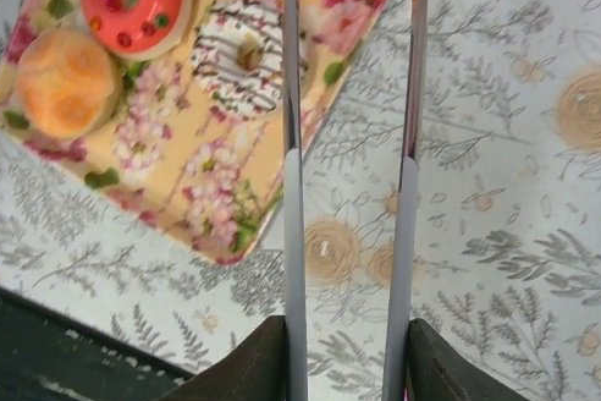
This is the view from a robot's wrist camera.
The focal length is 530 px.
Question: Am I to the right of the floral tray seen at (x=194, y=180), meaning I should slide left? Yes or no?
Answer: Yes

Question: The yellow cake seen at (x=69, y=80) within 14 centimetres of the fingers' ends? Yes or no?
Answer: No

Question: How far are the pincers' tips from the red doughnut seen at (x=137, y=27) (cm)? A rough figure will do. Write numbers in words.
Answer: Twenty-five centimetres

Question: By how much should the gripper move forward to bring its tips level with the floral tray seen at (x=194, y=180) (cm)? A rough figure will do. Write numbers in words.
Answer: Eighteen centimetres

